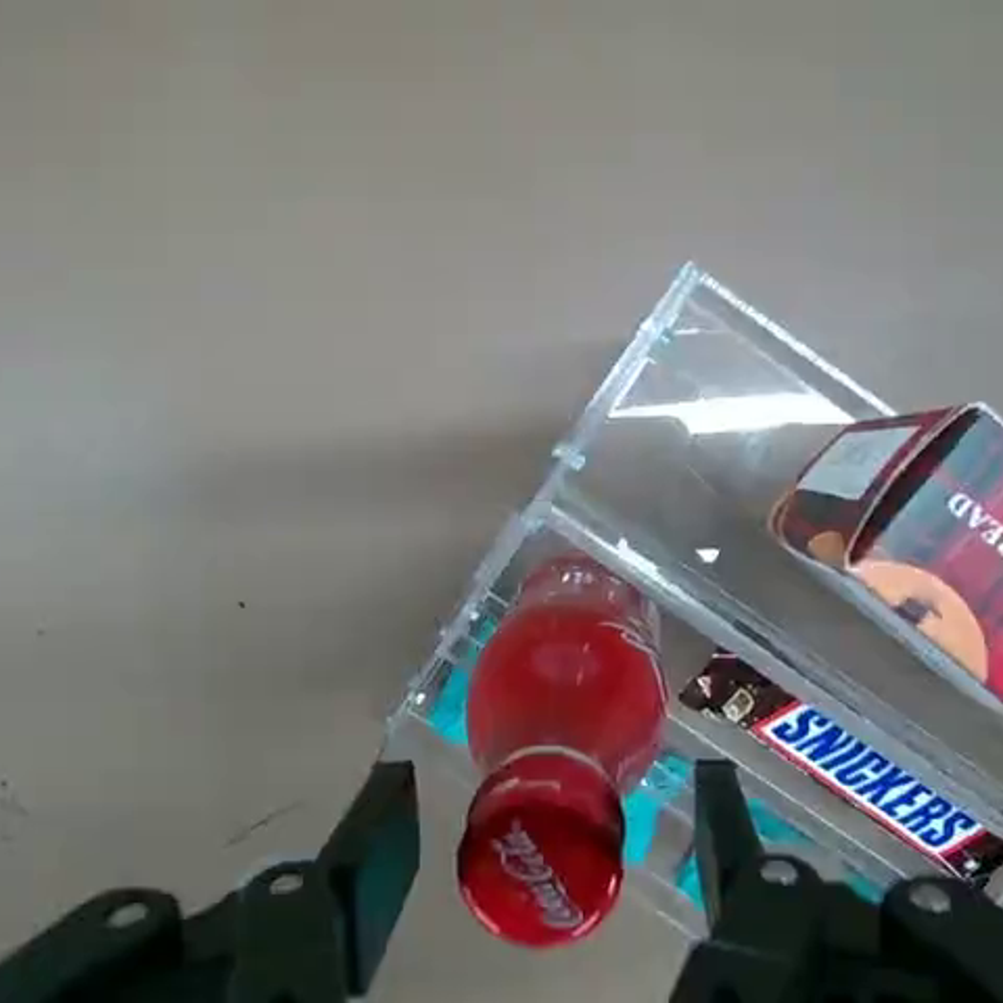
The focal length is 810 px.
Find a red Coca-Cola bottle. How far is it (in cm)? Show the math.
Pixel: (567, 698)
Edge pixels: (469, 733), (645, 768)
Span in pixels = √((645 − 469)² + (768 − 733)²) = 179 px
Real span ≈ 4.0 cm
Depth = focal length × real span ÷ span in pixels = 810 × 4.0 ÷ 179 = 18.1 cm
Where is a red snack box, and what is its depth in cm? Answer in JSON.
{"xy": [932, 506], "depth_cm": 15.1}
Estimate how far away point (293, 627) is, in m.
0.395
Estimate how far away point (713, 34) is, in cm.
36.4
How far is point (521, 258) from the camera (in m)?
0.376
